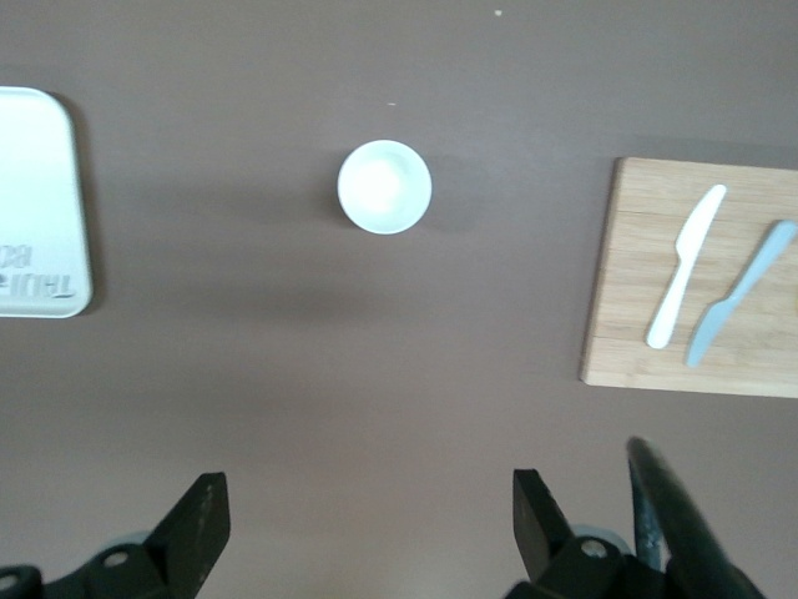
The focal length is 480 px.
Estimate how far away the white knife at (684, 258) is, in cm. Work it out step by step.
Actual span: about 16.9 cm
Edges: (651, 345), (712, 187)
Span in the image = sqrt((712 - 651)^2 + (345 - 187)^2) = 169 px
Distance = focal length * actual span / span in the image = 480 * 16.9 / 169 = 48.0 cm
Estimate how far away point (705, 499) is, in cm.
57.0
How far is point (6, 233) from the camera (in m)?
0.480
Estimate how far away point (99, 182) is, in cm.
47.2
